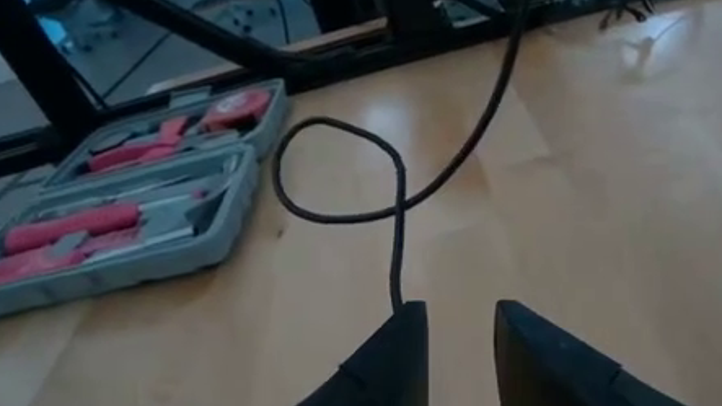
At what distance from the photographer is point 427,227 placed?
302 millimetres

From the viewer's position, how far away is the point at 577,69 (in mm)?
408

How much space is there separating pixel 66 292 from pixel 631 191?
340 millimetres

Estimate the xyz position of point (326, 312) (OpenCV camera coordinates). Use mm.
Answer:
(-17, 56, 270)

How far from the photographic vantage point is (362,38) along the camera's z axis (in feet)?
1.830

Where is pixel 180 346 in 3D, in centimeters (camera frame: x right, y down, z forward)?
(-9.4, 7.6, 28.4)

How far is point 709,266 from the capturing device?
21.6cm

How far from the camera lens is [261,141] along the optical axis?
42.7 centimetres

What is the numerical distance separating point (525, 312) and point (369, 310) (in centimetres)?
17.1

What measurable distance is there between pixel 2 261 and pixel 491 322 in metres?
0.341

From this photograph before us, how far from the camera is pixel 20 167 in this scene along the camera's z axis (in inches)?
23.30

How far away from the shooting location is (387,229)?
1.026 feet

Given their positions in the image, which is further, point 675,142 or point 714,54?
point 714,54

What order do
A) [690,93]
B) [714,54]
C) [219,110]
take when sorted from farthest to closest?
[219,110]
[714,54]
[690,93]

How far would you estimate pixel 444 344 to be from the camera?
229 millimetres

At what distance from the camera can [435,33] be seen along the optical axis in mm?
517

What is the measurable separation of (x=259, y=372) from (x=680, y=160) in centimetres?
24.9

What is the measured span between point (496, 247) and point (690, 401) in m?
0.117

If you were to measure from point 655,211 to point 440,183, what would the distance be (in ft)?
0.418

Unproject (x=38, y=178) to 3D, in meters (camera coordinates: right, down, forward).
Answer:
(-0.339, -0.025, 0.593)

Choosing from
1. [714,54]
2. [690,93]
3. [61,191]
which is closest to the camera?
[690,93]

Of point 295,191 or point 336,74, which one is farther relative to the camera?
point 336,74

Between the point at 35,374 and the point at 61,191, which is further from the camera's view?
the point at 61,191
